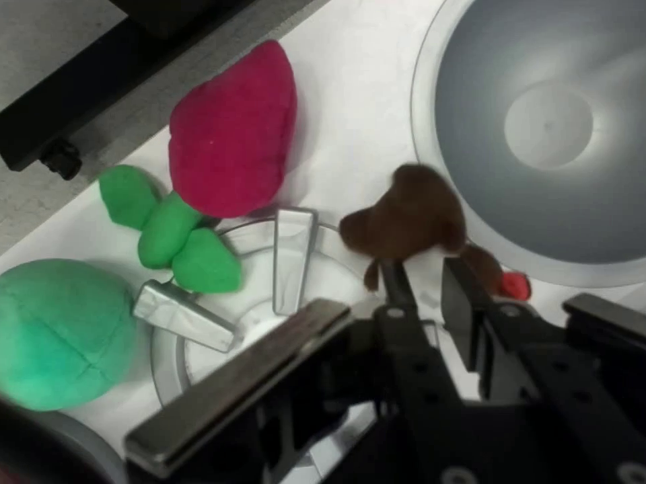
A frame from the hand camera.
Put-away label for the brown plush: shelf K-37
Which sits further from the lens, the green three-lobed toy at (x=168, y=232) or the green round plush at (x=58, y=333)?
The green three-lobed toy.
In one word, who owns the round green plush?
Unknown
Does the camera see the grey sink bowl at (x=585, y=221) at a greater distance than pixel (x=36, y=158)? True or false?
False.
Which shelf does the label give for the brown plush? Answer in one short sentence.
The brown plush goes on shelf K-37.
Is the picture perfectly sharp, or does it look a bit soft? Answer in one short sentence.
It looks a bit soft, with some blur near the gripper.
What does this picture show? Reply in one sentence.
A dark gripper reaches over a white surface holding a grey bowl, a round piece with silver bars, and soft toys in magenta, green and brown.
